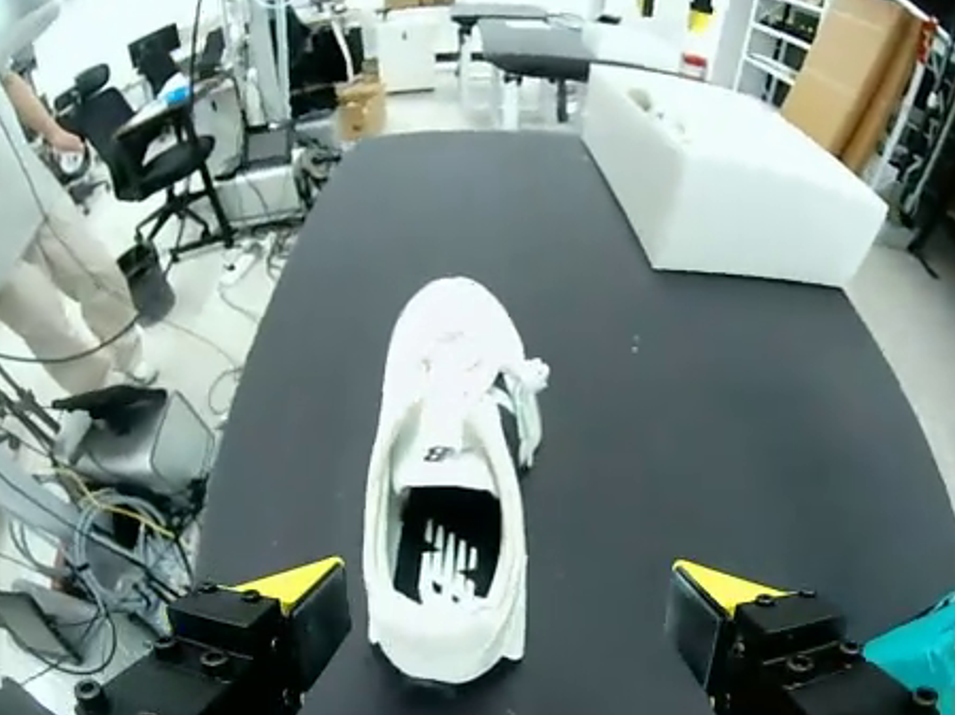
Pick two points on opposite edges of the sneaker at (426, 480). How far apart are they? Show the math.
Real span ≈ 7.2 cm
Opposite edges: (368, 475), (519, 488)
Span in the image = √((519 - 368)² + (488 - 475)²) = 152 px
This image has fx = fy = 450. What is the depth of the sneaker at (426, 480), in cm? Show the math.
Distance from the camera = focal length · real span / span in the image = 450 · 7.2 / 152 = 21.3 cm
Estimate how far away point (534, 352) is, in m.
0.377
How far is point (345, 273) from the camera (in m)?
0.428
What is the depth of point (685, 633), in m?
0.091
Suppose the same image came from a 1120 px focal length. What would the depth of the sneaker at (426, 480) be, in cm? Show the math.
Distance from the camera = focal length · real span / span in the image = 1120 · 7.2 / 152 = 53.1 cm
